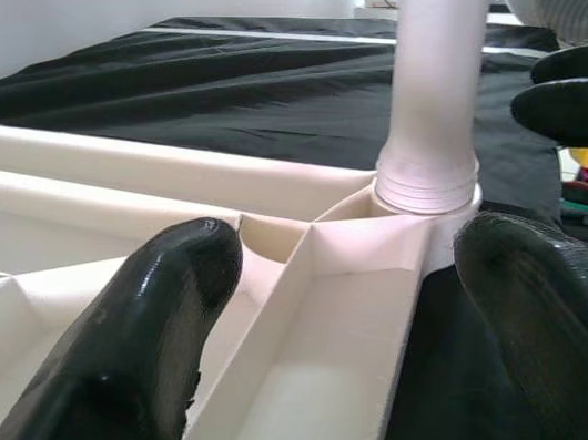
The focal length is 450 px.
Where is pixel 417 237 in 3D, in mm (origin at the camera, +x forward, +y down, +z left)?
(222, 9, -61)

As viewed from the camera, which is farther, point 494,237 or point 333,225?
point 333,225

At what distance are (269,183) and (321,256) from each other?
0.065 meters

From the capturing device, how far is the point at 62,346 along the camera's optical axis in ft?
0.203

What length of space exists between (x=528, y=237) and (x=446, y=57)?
14.1cm

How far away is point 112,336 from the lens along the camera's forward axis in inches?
2.40

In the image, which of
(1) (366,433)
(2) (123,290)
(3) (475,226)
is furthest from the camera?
(1) (366,433)

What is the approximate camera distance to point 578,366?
0.062m

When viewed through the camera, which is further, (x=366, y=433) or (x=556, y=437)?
(x=366, y=433)

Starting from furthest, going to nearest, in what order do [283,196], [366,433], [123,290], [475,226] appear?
1. [283,196]
2. [366,433]
3. [475,226]
4. [123,290]

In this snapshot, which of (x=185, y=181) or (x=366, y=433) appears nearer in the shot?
(x=366, y=433)

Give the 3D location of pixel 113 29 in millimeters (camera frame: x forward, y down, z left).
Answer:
(872, -368, 347)

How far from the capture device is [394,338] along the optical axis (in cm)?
19.3

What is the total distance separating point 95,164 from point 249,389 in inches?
8.31

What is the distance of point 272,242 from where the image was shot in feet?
0.762

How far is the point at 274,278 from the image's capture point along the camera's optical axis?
205 millimetres

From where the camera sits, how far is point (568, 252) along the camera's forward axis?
70mm

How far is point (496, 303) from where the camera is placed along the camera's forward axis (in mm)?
84

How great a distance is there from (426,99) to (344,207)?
0.214 feet

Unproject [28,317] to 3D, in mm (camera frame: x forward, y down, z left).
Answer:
(212, 45, 123)

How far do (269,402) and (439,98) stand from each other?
0.494 feet

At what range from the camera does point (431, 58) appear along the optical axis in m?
0.195

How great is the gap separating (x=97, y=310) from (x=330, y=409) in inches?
5.10
